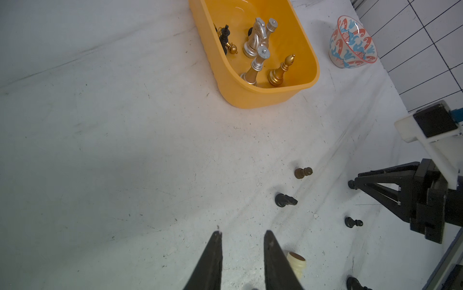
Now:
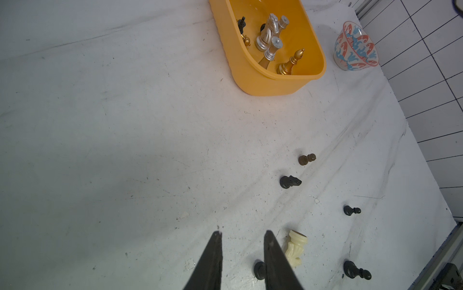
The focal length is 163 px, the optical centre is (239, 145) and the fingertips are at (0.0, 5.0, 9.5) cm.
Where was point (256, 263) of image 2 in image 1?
out of view
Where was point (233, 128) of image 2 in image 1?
[222, 147]
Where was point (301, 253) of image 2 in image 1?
[301, 276]
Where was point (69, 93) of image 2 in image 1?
[38, 130]
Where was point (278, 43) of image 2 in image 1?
[265, 53]
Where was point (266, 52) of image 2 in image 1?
[253, 62]
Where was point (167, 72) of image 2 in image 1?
[148, 93]
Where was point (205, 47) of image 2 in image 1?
[188, 60]
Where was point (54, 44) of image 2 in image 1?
[19, 76]
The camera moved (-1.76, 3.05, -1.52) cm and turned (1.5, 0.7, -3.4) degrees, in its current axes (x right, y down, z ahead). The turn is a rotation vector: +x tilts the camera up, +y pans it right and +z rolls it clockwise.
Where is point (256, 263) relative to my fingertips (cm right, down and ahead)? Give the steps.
In image 1: out of view, so can't triangulate
Estimated depth ≈ 20.0 cm
Right of the camera ≈ 2.1 cm
Down from the camera ≈ 13.5 cm
Offset = (right, down, depth) - fingertips = (2.1, 13.5, 20.0) - (0.0, 5.0, 9.5) = (2.1, 8.5, 10.5) cm
Would closing now pinch that exact spot? no
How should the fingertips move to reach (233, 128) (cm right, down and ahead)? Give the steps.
In image 1: (222, 147)
Lens distortion: small
Without the rotation = (222, 147) rotated by (-1.5, -0.7, 3.4) degrees = (220, 150)
Parallax in y = 150 - 128 = 22 px
Pixels from centre = 150 - 145 = 5 px
Depth = (focal length · move down - pixels from centre · move ahead) / parallax = (163 · 3.05 - 5 · (-1.52)) / 22 = (497.15 - (-7.6)) / 22 = 504.75 / 22 = 22.9 cm
Right of the camera ≈ -0.8 cm
Down from the camera ≈ -2.2 cm
Offset = (right, down, depth) - fingertips = (-0.8, -2.2, 22.9) - (0.0, 5.0, 9.5) = (-0.8, -7.2, 13.4) cm
Would closing now pinch that exact spot? no
